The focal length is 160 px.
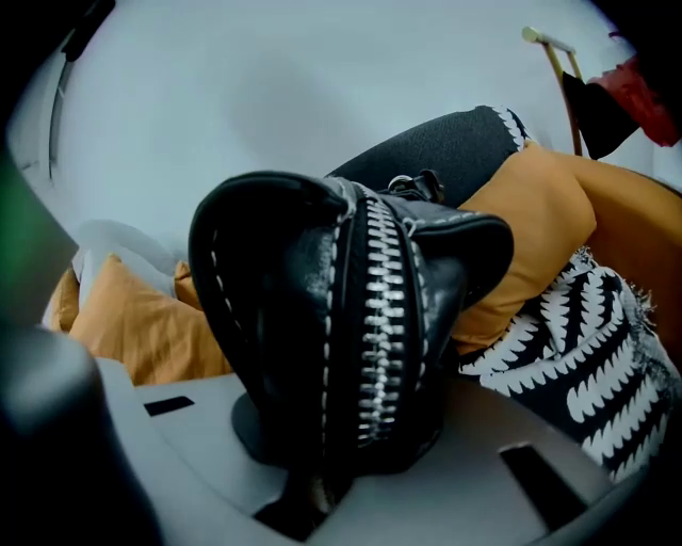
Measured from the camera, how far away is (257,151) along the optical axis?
0.869ft

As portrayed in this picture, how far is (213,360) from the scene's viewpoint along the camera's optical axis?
17.2 cm

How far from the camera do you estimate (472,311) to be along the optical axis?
0.16m

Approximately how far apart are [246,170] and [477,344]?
513 mm

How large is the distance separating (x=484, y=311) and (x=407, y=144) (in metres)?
0.28

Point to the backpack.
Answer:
[341, 310]

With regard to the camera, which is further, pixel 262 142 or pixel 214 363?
pixel 262 142

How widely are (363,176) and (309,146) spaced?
128 millimetres

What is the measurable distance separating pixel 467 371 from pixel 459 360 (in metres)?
0.02

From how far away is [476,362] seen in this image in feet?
0.52

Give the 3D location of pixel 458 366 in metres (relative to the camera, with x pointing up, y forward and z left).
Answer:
(-0.125, 0.169, -0.154)

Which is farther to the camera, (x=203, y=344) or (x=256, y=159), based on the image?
(x=256, y=159)

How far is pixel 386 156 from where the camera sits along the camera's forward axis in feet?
0.79

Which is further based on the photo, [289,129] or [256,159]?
[256,159]

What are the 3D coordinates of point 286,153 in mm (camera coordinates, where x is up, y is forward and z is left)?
(239, 269, 113)

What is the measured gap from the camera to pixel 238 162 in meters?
0.27

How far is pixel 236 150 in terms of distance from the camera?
0.848 ft

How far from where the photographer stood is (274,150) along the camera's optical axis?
0.871 ft
